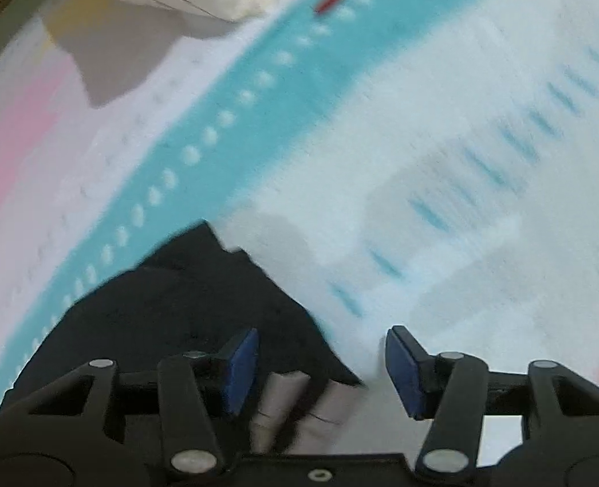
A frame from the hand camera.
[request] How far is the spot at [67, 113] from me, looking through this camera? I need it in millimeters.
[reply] 367 millimeters
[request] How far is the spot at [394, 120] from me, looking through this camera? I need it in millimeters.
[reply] 203 millimeters
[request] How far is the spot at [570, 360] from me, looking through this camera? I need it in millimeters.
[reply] 135 millimeters
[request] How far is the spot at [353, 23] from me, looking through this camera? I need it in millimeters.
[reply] 239 millimeters
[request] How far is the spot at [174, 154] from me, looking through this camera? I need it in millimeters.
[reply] 265 millimeters
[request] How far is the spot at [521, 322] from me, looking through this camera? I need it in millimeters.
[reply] 148 millimeters
